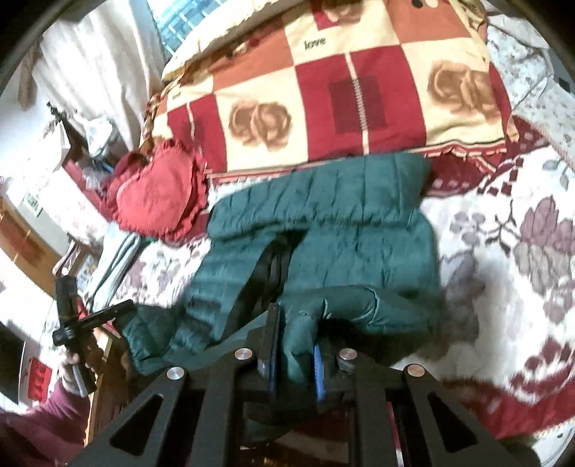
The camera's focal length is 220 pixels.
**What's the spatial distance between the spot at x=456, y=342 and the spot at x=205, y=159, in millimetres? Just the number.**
799

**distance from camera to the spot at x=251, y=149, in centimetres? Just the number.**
57.7

